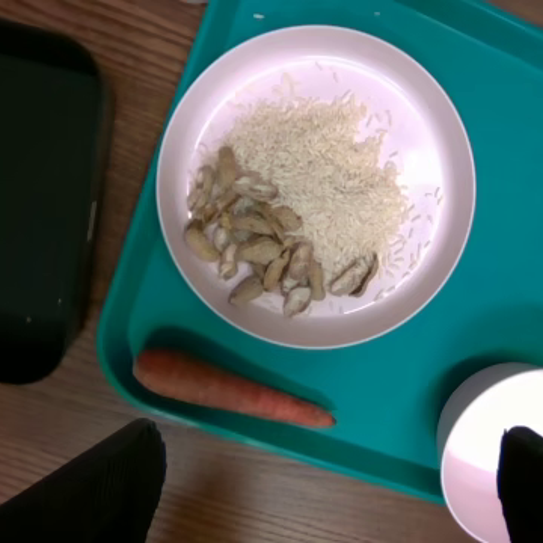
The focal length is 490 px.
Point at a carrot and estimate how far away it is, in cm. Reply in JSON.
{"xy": [175, 376], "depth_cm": 28.7}
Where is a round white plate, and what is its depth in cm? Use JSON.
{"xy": [320, 62], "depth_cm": 28.9}
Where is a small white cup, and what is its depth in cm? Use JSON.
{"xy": [518, 394], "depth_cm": 33.3}
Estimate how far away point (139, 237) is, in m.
0.29
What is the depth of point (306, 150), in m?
0.29
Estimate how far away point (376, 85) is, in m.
0.29
